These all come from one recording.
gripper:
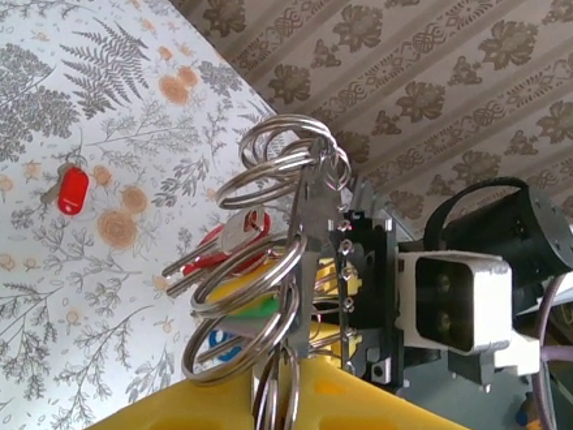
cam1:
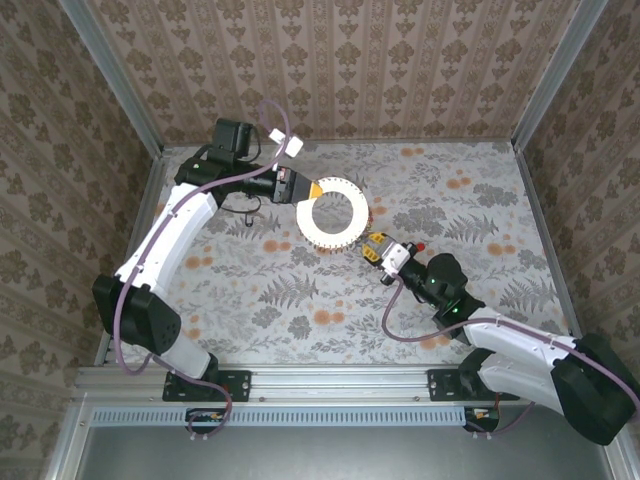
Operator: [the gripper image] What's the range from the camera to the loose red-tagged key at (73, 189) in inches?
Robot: It's roughly 17.6 in from the lens.
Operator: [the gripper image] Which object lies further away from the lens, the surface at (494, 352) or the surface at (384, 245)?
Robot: Farther: the surface at (384, 245)
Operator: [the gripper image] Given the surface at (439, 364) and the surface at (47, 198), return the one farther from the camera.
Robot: The surface at (439, 364) is farther.
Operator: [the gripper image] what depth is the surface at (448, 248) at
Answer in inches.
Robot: 12.9 in from the camera.
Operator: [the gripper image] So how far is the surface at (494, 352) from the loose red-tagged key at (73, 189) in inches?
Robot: 14.4 in or so.
